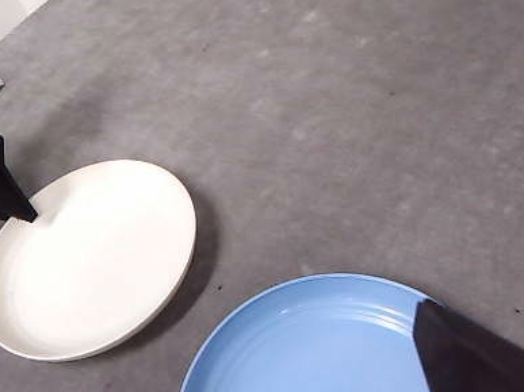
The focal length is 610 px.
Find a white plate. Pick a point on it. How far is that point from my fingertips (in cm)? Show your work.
Where the fingertips would meet: pixel (194, 320), depth ~ 12.3 cm
White plate: pixel (72, 280), depth ~ 51.9 cm
Forward = object depth - fingertip depth = 51.9 - 12.3 = 39.6 cm
Right of the fingertips ~ -10.1 cm
Down from the fingertips ~ 6.1 cm
Total distance = sqrt(forward**2 + right**2 + down**2) = sqrt(39.6**2 + (-10.1)**2 + 6.1**2) = 41.3 cm
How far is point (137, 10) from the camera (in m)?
0.791
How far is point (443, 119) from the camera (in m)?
0.507
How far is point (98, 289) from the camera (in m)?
0.500
